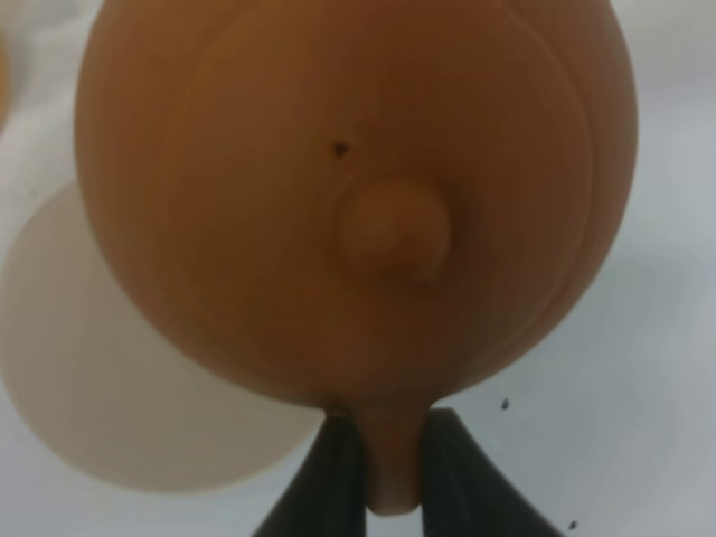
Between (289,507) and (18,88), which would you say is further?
(18,88)

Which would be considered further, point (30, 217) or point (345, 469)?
point (30, 217)

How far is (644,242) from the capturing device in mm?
272

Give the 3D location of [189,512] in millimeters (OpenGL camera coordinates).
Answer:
(-63, -90, -255)

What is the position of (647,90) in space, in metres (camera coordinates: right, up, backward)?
(0.108, 0.068, -0.260)

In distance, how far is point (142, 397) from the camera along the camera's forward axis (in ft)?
0.800

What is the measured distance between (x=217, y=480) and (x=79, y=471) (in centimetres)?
4.8

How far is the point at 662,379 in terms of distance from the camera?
11.22 inches

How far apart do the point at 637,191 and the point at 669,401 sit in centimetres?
9.0

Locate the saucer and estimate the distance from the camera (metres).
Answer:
(101, 382), 0.239 metres

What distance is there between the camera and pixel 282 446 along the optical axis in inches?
10.07

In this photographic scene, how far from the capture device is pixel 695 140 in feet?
0.880

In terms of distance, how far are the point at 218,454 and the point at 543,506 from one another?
0.133 meters

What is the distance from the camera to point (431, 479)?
0.100m

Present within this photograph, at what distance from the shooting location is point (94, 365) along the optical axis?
0.780ft

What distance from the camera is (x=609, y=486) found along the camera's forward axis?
0.287 metres

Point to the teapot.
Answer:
[358,201]

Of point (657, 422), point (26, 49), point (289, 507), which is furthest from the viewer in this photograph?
point (657, 422)

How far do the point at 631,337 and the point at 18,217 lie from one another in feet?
0.760
